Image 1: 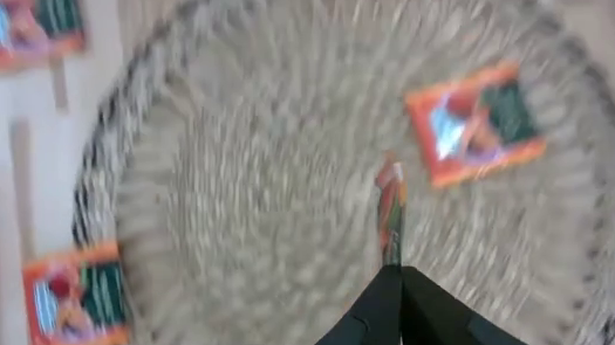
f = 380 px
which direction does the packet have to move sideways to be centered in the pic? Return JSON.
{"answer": "left"}
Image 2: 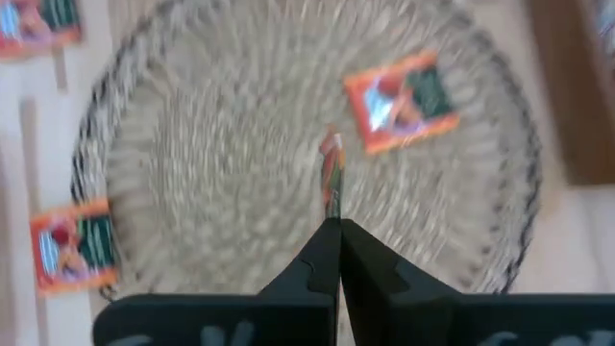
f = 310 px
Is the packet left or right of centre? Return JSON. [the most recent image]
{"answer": "right"}
